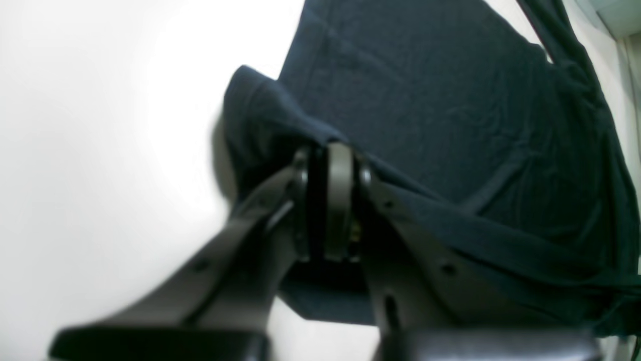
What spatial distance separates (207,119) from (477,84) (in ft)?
0.869

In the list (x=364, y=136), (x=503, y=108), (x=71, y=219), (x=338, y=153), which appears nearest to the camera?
(x=338, y=153)

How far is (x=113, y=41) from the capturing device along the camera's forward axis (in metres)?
0.148

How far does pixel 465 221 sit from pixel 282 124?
17.7 centimetres

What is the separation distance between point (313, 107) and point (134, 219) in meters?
0.128

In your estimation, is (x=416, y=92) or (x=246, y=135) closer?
(x=246, y=135)

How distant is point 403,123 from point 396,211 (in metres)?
0.164

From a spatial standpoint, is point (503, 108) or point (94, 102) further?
point (503, 108)

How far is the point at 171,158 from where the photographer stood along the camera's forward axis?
0.152 meters

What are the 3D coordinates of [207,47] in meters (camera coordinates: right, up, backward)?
(-0.074, 0.085, -0.169)

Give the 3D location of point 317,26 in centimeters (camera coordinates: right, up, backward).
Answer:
(-0.6, 11.9, -20.6)

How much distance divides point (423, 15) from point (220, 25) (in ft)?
0.635

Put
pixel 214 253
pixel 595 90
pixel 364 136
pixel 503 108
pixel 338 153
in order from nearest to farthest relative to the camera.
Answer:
pixel 214 253 → pixel 338 153 → pixel 364 136 → pixel 503 108 → pixel 595 90

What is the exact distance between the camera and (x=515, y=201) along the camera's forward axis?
283mm

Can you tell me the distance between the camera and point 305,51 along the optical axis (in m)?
0.198

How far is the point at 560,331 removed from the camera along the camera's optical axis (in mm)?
40

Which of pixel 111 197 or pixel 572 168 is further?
pixel 572 168

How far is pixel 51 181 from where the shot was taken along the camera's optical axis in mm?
129

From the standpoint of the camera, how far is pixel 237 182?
0.163 m

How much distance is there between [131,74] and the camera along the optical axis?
0.150 metres

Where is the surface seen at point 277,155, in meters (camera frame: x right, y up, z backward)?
(-0.024, 0.014, -0.136)

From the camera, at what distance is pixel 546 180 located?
318mm

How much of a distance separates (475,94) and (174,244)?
0.296m
